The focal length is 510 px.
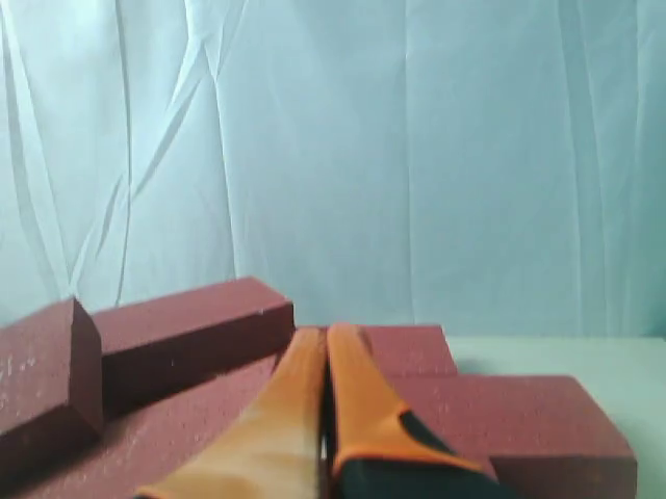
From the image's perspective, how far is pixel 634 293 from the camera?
0.684 metres

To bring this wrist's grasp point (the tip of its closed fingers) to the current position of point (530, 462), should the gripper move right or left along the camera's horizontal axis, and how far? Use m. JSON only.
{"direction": "right", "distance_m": 0.153}

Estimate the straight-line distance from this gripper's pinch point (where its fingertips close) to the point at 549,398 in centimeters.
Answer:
42.0

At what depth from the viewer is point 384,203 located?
68.1 centimetres

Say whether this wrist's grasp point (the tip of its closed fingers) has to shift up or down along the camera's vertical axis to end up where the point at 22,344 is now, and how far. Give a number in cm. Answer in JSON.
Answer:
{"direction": "down", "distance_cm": 6.2}

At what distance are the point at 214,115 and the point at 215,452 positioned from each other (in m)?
0.646

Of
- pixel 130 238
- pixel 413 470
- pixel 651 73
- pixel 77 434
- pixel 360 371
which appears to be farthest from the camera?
pixel 130 238

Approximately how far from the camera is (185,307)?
1.909 feet

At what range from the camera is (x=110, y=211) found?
0.728m

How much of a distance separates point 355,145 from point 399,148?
0.056m

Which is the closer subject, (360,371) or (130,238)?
(360,371)

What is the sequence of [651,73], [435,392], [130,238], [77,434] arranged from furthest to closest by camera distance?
1. [130,238]
2. [651,73]
3. [435,392]
4. [77,434]

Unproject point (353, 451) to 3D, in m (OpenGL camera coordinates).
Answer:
(0.003, -0.030, -0.069)

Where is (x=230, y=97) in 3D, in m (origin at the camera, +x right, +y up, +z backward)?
(-0.131, 0.169, -0.665)

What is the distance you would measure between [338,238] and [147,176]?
0.277 m

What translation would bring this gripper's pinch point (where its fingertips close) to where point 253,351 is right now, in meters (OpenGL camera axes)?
(-0.085, -0.104, -0.438)

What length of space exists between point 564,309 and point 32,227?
75.5 centimetres

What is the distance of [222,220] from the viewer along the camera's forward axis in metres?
0.712

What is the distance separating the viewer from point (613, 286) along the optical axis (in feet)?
2.243

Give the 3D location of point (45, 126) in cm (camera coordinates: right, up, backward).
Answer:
(-39.0, 13.8, -70.6)

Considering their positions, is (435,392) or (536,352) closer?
(435,392)

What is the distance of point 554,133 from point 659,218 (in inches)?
6.92

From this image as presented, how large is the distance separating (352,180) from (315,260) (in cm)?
12.4

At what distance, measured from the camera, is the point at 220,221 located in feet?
2.340

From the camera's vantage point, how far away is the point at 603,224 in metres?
0.662

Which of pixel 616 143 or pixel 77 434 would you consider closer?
pixel 77 434

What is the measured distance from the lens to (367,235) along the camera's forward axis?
69.6 centimetres
